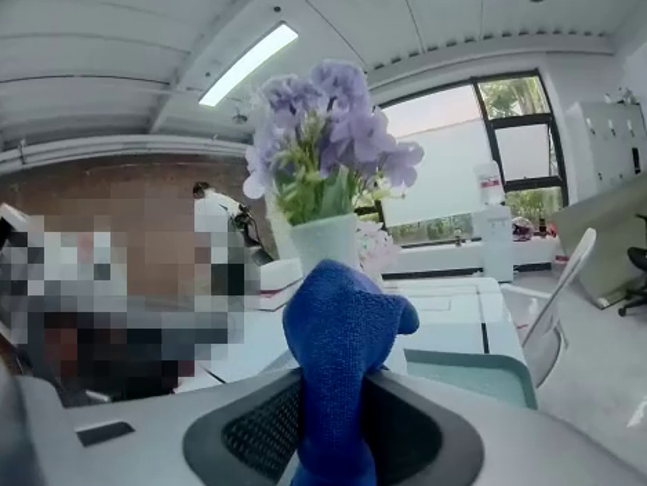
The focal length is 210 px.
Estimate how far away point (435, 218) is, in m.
2.775
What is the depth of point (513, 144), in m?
1.945
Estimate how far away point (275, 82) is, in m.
0.098
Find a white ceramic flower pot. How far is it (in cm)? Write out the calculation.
Position in the image: (319, 239)
Edge pixels: (297, 248), (355, 240)
Apparent size = sqrt((355 - 297)^2 + (248 - 240)^2) = 59 px
Physical size ≈ 4.5 cm
Distance from the camera = focal length * physical size / apparent size = 210 * 4.5 / 59 = 16.0 cm
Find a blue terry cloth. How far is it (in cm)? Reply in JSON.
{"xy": [340, 322], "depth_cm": 9.2}
